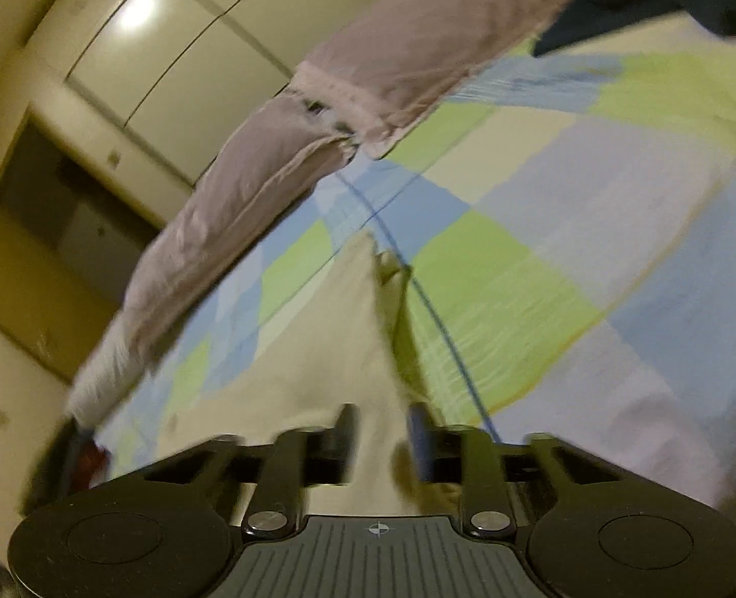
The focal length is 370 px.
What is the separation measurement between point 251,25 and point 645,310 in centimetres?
251.8

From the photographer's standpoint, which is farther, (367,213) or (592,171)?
(367,213)

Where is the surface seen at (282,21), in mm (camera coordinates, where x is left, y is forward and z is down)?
(529, 1835, -1711)

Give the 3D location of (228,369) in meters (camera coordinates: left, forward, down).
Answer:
(0.201, 0.515, 0.100)

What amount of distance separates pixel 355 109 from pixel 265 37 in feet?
6.008

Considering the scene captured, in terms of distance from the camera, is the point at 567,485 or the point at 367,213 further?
the point at 367,213

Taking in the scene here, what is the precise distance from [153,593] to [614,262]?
0.726 feet

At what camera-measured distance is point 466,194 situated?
0.334m

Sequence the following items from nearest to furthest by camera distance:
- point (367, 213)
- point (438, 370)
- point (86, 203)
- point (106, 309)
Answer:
1. point (438, 370)
2. point (367, 213)
3. point (106, 309)
4. point (86, 203)

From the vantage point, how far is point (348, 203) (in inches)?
22.35

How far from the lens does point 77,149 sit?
1.839 metres

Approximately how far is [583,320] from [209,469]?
0.174 meters

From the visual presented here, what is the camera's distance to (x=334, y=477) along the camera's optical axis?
8.8 cm

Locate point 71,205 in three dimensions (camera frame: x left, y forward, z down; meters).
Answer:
(2.882, 2.798, -0.966)

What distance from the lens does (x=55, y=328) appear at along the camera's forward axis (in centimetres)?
189.5

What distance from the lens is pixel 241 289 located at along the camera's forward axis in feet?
2.276

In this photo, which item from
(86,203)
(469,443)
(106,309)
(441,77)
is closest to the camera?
(469,443)

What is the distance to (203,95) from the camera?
1.970 metres

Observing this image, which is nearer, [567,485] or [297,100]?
[567,485]

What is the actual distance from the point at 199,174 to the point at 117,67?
3.288 ft

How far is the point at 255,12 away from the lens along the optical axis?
1766 mm

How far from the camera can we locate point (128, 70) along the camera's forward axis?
5.729 feet

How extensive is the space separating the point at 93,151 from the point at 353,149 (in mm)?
2265
